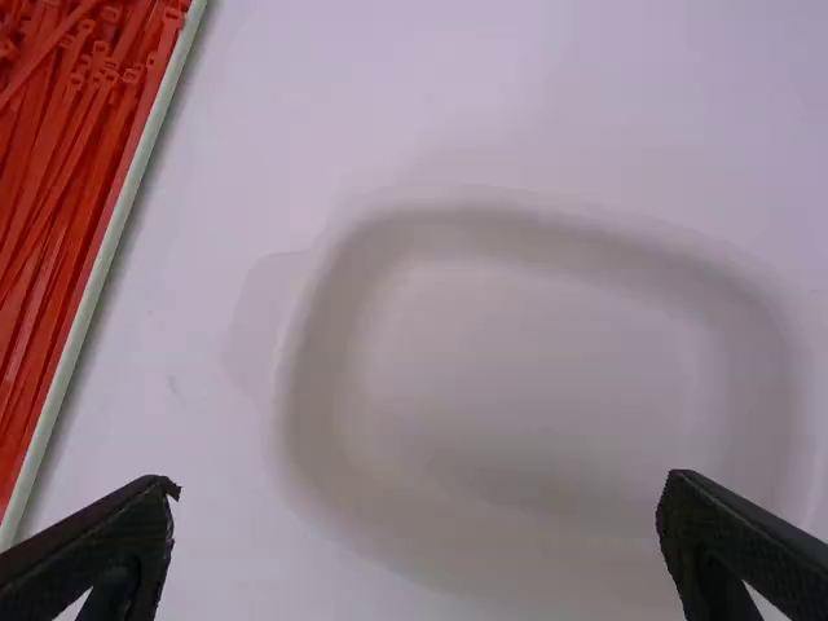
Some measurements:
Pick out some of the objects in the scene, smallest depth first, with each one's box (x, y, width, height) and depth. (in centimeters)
white plastic tray: [276, 190, 539, 428]; 22.3 cm
red cable tie: [98, 4, 25, 40]; 27.6 cm

